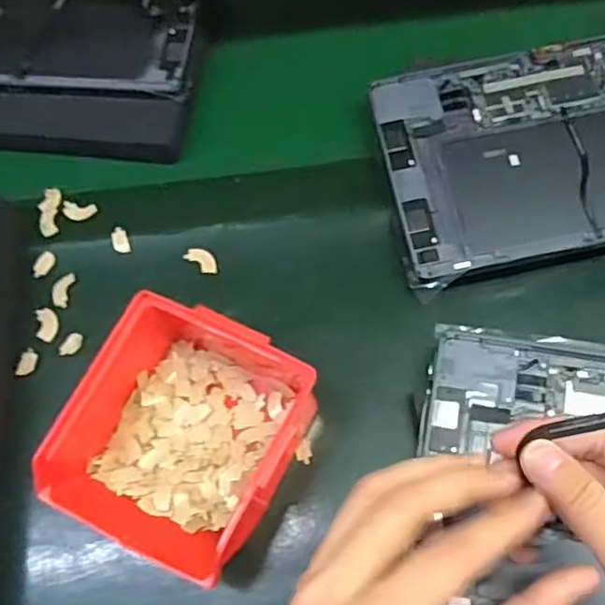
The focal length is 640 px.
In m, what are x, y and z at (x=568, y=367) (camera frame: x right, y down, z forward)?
(0.166, 0.040, 0.386)

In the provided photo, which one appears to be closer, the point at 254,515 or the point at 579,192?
the point at 254,515

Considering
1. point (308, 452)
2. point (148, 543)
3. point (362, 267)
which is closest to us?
point (148, 543)

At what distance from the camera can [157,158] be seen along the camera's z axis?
0.514 m

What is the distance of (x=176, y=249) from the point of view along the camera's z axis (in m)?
0.483

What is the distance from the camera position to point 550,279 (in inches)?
17.55

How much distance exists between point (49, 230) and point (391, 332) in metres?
0.257

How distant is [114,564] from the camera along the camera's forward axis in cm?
39.9

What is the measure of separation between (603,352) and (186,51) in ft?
1.234

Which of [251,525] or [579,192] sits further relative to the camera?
[579,192]

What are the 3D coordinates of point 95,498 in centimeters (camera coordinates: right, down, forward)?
(-12.2, 11.8, 38.9)

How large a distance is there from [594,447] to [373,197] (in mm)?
288

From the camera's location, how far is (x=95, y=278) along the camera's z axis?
47.9cm

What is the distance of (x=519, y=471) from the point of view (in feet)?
0.837

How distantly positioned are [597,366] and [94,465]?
1.048 feet

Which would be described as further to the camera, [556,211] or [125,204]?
[125,204]

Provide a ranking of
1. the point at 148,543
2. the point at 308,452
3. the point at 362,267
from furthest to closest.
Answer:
the point at 362,267 > the point at 308,452 > the point at 148,543

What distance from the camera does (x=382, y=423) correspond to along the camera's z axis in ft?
1.373

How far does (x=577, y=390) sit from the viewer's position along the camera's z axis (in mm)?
379

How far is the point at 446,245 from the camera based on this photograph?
43.4cm

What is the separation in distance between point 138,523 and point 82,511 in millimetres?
32

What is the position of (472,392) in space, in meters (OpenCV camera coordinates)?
(0.106, 0.056, 0.387)

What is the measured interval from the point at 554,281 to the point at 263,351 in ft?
0.714
